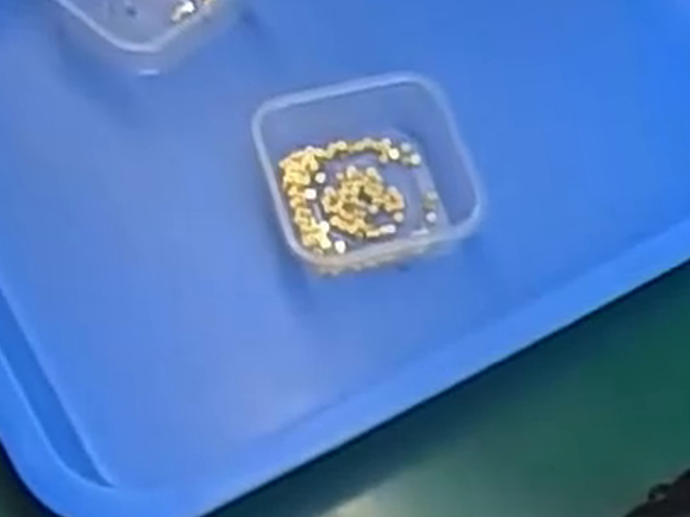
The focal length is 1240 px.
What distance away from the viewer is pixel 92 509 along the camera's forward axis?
16.12 inches

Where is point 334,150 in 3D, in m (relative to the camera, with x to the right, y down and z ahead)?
(-0.004, -0.045, 0.520)

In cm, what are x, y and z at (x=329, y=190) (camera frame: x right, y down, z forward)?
(-0.6, -2.8, 50.9)

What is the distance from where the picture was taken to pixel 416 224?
1.658 feet

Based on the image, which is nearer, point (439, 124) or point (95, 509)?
point (95, 509)

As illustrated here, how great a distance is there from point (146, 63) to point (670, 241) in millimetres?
239

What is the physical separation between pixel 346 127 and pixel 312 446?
0.492ft

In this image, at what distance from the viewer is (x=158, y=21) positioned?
56.3 centimetres

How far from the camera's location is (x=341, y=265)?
0.478m

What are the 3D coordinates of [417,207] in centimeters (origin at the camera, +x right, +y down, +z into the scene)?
(3.0, -2.1, 50.6)

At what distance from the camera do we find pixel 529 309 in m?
0.453

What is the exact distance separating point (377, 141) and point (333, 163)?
0.071ft

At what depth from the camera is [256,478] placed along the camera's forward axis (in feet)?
1.364

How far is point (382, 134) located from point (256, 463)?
16.4 cm

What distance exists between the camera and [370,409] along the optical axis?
0.437 m

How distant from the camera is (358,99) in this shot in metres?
0.508

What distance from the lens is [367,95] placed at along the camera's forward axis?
50.7cm

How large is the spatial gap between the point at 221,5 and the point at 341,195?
0.107 m
